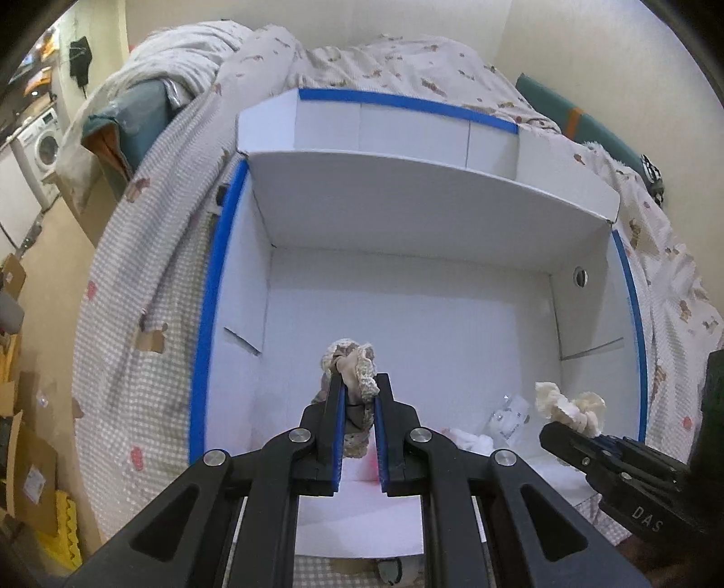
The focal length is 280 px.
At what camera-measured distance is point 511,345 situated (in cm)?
26.0

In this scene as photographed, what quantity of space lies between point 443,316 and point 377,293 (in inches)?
2.67

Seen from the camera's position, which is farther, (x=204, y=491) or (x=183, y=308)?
(x=183, y=308)

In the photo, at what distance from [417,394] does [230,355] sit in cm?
16.0

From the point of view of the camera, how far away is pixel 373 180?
0.180m

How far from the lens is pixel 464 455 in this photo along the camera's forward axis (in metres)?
0.072

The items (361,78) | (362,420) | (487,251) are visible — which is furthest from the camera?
(361,78)

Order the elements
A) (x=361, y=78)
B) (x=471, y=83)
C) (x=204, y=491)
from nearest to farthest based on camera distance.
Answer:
(x=204, y=491) < (x=361, y=78) < (x=471, y=83)

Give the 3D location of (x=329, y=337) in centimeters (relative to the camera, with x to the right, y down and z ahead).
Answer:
(-2.6, 2.6, 24.7)

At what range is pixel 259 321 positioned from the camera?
0.227 meters

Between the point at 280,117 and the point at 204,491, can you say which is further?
the point at 280,117

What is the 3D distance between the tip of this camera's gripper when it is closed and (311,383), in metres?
0.113

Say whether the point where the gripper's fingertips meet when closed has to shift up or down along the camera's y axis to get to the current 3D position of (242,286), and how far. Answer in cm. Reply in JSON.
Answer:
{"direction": "up", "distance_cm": 5.0}

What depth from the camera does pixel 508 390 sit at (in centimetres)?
24.3

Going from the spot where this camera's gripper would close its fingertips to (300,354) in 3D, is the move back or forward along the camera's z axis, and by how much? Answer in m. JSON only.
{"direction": "forward", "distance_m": 0.109}

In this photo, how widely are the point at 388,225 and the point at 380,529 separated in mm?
225

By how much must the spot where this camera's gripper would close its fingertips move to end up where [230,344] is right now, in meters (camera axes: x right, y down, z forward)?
(-0.078, -0.012, 0.025)

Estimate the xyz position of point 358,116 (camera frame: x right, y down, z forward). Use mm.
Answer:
(-1, -264, 321)

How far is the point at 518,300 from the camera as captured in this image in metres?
0.277

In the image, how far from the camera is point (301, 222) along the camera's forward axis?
22.8 centimetres

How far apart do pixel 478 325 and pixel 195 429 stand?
0.835 ft

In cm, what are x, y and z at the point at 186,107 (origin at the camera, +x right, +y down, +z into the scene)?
(-31.5, -36.6, 33.7)

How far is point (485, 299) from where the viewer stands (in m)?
0.273

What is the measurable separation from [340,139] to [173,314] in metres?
0.307

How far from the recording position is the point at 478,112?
1.038ft

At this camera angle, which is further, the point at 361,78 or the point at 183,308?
the point at 361,78

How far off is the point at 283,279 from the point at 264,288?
2.3 centimetres
